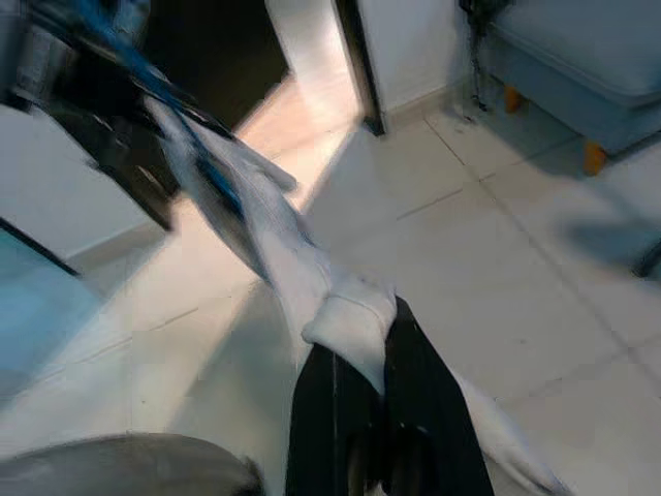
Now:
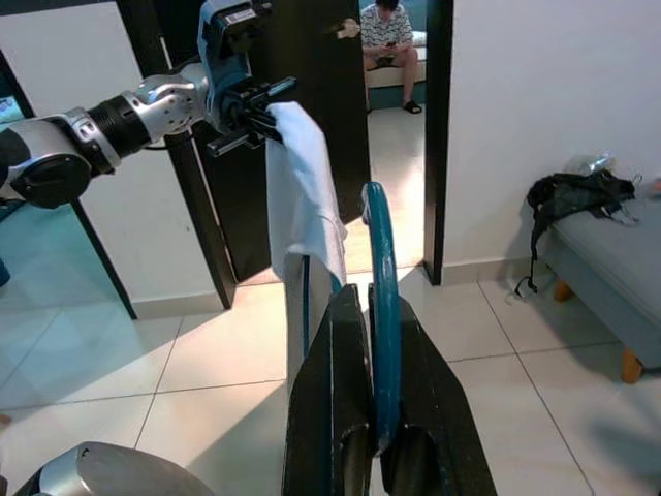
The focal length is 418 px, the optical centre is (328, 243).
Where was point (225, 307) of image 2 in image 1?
[166, 229]
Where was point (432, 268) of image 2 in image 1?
[372, 118]
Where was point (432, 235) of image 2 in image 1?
[361, 79]
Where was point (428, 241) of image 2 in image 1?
[360, 89]
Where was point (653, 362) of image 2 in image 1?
[617, 145]
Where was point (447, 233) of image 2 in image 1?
[377, 71]
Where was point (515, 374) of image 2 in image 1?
[482, 202]
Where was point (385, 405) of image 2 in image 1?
on the gripper
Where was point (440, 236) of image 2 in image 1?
[370, 77]
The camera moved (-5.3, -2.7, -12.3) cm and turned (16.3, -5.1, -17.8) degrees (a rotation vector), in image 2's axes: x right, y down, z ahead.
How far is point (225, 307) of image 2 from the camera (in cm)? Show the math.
In image 1: (166, 229)
Lens distortion: small
Corrected for the turn = (166, 229) rotated by (-16.3, 5.1, 17.8) degrees = (199, 303)
Shift in x = 199 - 225 = -26 px
Pixels from centre = 199 - 328 = -129 px
Depth = (focal length * move right - pixels from centre * move ahead) / shift = (418 * (-5.3) - (-129) * (-12.3)) / (-26) = (-2215.4 - 1586.7) / (-26) = -3802.1 / (-26) = 146.2 cm
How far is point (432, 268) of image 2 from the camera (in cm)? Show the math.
In image 1: (372, 118)
Lens distortion: small
Corrected for the turn = (372, 118) rotated by (-16.3, 5.1, 17.8) degrees = (425, 262)
Shift in x = 425 - 432 = -7 px, too small to triangulate
Estimated depth ~ 137.0 cm
